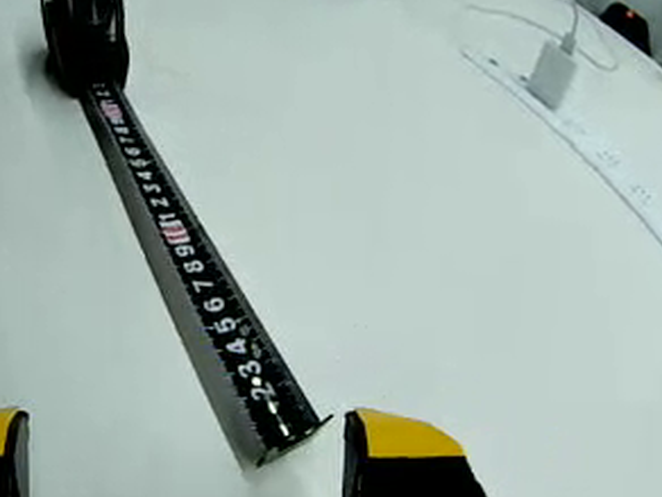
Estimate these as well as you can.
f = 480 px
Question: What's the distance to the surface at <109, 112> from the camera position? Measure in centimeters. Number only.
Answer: 23.8

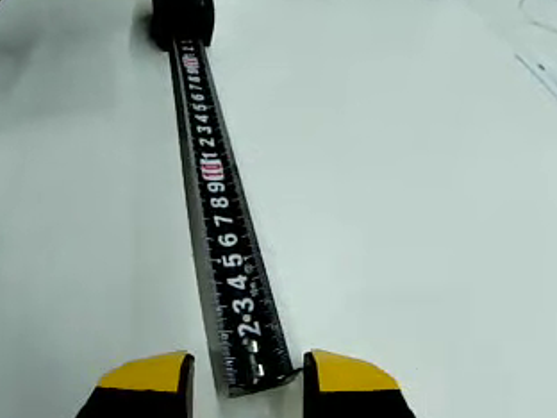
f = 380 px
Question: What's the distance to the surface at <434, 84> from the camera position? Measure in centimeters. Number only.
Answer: 26.5

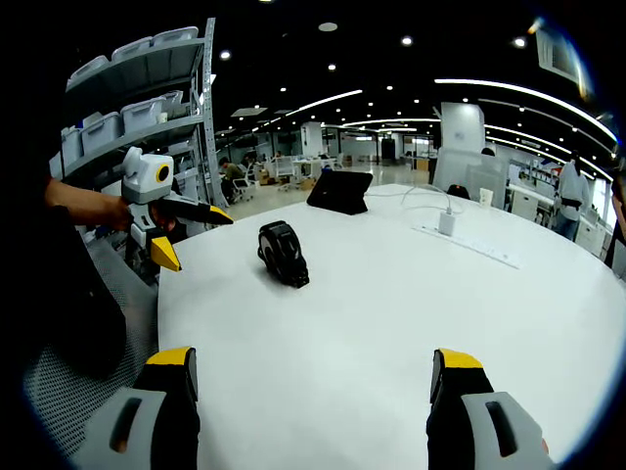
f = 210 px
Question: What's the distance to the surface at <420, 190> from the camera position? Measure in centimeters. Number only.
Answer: 94.7

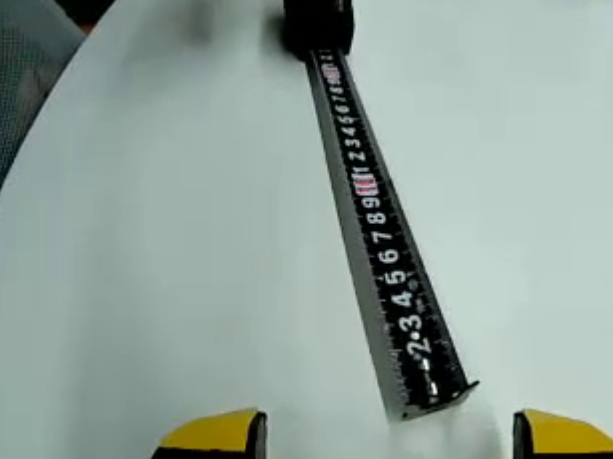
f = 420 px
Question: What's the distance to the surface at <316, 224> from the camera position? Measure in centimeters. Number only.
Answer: 19.2

